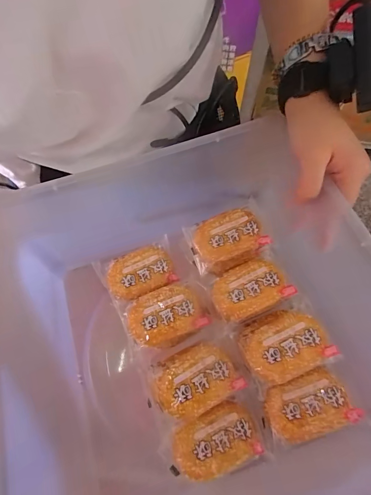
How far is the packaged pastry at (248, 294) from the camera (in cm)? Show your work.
Opposite edges: (215, 309), (281, 271)
True size ≈ 7.9 cm
Size in the image = √((281 − 215)² + (309 − 271)²) = 76 px
Focal length ≈ 310 px
Distance from the camera = focal length × true size ÷ size in the image = 310 × 7.9 ÷ 76 = 32.2 cm
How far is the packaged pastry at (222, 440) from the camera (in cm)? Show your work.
Opposite edges: (169, 469), (258, 428)
True size ≈ 9.0 cm
Size in the image = √((258 − 169)² + (469 − 428)²) = 98 px
Distance from the camera = focal length × true size ÷ size in the image = 310 × 9.0 ÷ 98 = 28.5 cm
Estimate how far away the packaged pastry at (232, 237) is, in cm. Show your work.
Opposite edges: (192, 257), (260, 223)
True size ≈ 8.6 cm
Size in the image = √((260 − 192)² + (257 − 223)²) = 76 px
Distance from the camera = focal length × true size ÷ size in the image = 310 × 8.6 ÷ 76 = 35.1 cm
